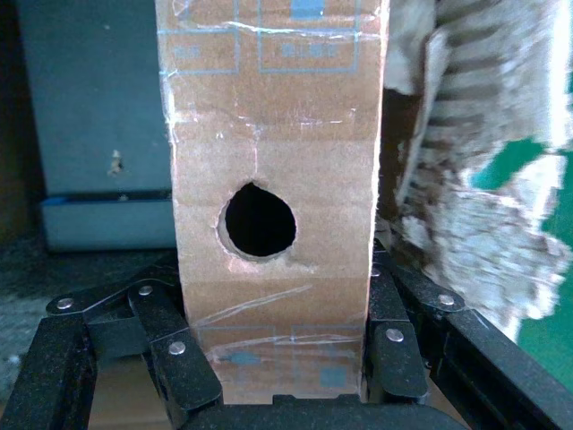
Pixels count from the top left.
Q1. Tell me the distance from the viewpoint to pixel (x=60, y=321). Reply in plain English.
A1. The camera is 0.095 m from pixel (x=60, y=321).

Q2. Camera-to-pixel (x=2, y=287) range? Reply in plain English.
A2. 0.229 m.

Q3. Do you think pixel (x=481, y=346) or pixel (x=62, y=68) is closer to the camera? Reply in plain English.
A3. Pixel (x=481, y=346), I think.

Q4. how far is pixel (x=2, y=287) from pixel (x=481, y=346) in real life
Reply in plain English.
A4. Around 0.258 m, point to point.

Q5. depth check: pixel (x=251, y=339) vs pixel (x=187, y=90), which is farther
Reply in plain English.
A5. pixel (x=251, y=339)

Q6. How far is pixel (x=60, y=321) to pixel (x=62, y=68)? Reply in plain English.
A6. The distance is about 0.209 m.

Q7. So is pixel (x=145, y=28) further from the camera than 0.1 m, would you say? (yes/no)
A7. Yes.

